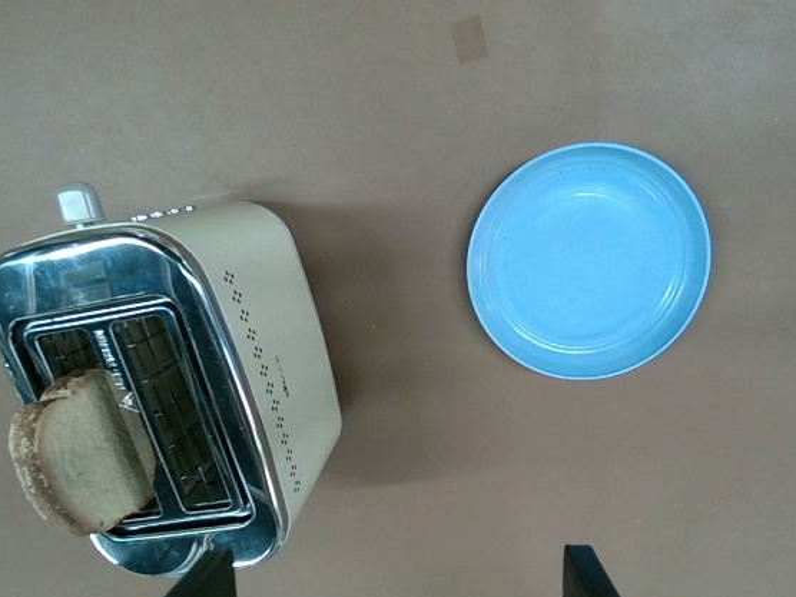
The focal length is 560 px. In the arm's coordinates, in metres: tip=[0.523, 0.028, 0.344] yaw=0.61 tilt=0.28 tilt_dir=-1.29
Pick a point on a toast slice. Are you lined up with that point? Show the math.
Toast slice: at (82, 471)
Where the gripper would land: (463, 280)
Gap right in the picture: about -0.228 m
Gap up in the picture: about -0.073 m
Picture right, in the arm's axes = (cos(yaw), sin(yaw)) = (cos(0.61), sin(0.61)) = (0.820, 0.573)
Picture up, in the arm's axes = (-sin(yaw), cos(yaw)) = (-0.573, 0.820)
Move = gap right * picture right + gap up * picture up = -0.228 * (0.820, 0.573) + (-0.073) * (-0.573, 0.820) = (-0.145, -0.191) m
New position = tip + move = (0.523, 0.028) + (-0.145, -0.191) = (0.378, -0.163) m
Length of the move = sqrt((-0.145)^2 + (-0.191)^2) = 0.240 m
Lined up (within 0.02 m)? 0.240 >= 0.02, so no
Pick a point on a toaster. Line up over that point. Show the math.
Toaster: at (186, 301)
Where the gripper would land: (463, 280)
Gap right in the picture: about -0.155 m
Gap up in the picture: about 0.030 m, ignoring height (the point only appears below the landing spot because of the viewpoint)
Picture right, in the arm's axes = (cos(yaw), sin(yaw)) = (cos(0.61), sin(0.61)) = (0.820, 0.573)
Picture up, in the arm's axes = (-sin(yaw), cos(yaw)) = (-0.573, 0.820)
Move = gap right * picture right + gap up * picture up = -0.155 * (0.820, 0.573) + 0.030 * (-0.573, 0.820) = (-0.144, -0.064) m
New position = tip + move = (0.523, 0.028) + (-0.144, -0.064) = (0.379, -0.036) m
Length of the move = sqrt((-0.144)^2 + (-0.064)^2) = 0.158 m
Already lined up (within 0.02 m)? 0.158 >= 0.02, so no
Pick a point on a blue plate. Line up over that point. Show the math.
Blue plate: at (587, 271)
Where the gripper would land: (463, 280)
Gap right in the picture: about 0.107 m
Gap up in the picture: about 0.010 m
Picture right, in the arm's axes = (cos(yaw), sin(yaw)) = (cos(0.61), sin(0.61)) = (0.820, 0.573)
Picture up, in the arm's axes = (-sin(yaw), cos(yaw)) = (-0.573, 0.820)
Move = gap right * picture right + gap up * picture up = 0.107 * (0.820, 0.573) + 0.010 * (-0.573, 0.820) = (0.082, 0.070) m
New position = tip + move = (0.523, 0.028) + (0.082, 0.070) = (0.605, 0.098) m
Length of the move = sqrt(0.082^2 + 0.070^2) = 0.108 m
Already lined up (within 0.02 m)? 0.108 >= 0.02, so no
